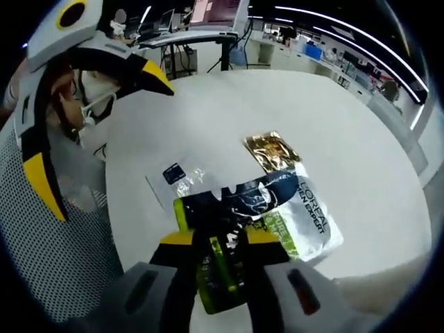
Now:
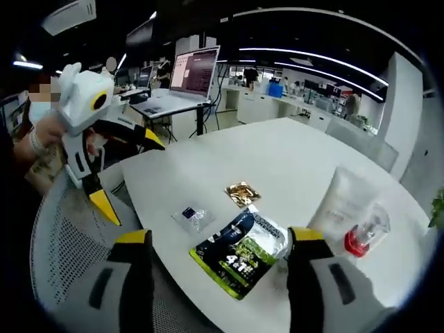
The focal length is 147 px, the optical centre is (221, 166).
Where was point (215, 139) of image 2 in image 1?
[242, 78]
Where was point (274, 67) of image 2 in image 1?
[312, 31]
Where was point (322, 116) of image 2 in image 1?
[360, 90]
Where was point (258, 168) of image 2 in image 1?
[298, 119]
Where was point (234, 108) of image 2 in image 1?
[268, 63]
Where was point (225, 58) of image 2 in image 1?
[260, 15]
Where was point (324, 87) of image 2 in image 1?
[364, 64]
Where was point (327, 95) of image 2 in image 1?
[366, 73]
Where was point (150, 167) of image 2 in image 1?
[144, 104]
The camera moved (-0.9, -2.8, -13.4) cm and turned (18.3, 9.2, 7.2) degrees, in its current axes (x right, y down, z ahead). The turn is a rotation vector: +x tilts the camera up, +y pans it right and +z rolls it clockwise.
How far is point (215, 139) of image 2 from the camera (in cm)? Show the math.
In image 1: (242, 78)
Lens distortion: too large to triangulate
Estimated depth ≈ 56.3 cm
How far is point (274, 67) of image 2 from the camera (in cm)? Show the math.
In image 1: (312, 31)
Lens distortion: too large to triangulate
Estimated depth ≈ 436.8 cm
